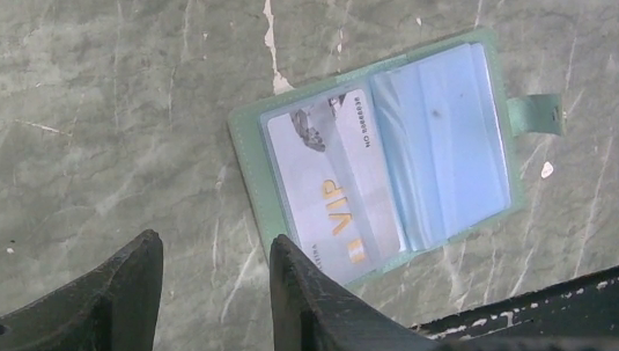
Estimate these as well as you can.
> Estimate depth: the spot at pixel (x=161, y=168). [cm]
Approx. 21.1 centimeters.
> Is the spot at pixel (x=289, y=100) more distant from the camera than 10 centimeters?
Yes.
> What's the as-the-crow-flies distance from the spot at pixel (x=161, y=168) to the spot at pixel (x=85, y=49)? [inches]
Approx. 2.3 inches.
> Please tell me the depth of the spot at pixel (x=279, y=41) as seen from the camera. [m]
Approx. 0.233 meters.
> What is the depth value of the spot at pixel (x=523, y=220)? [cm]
Approx. 31.6 centimeters.
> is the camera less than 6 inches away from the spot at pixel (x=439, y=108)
No.
